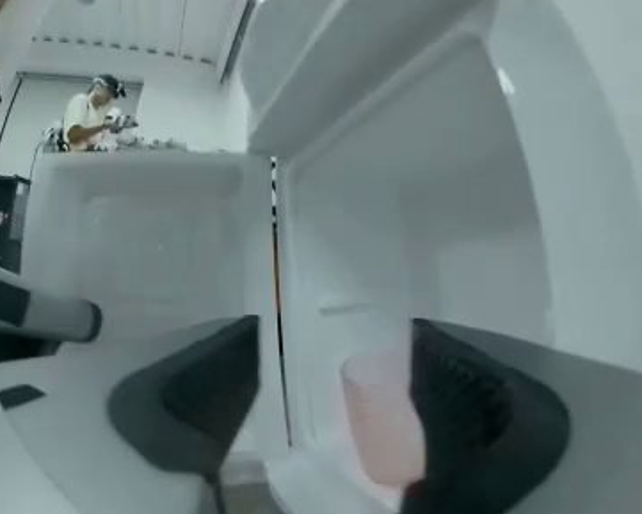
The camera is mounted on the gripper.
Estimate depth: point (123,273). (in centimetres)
28.7

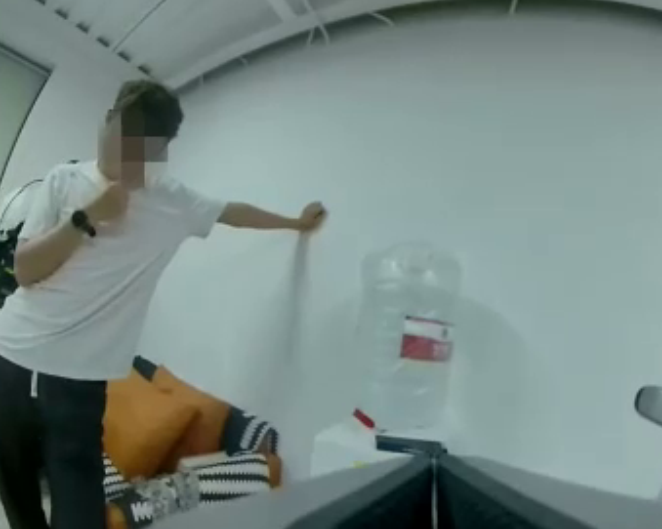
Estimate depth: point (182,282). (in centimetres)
157.8

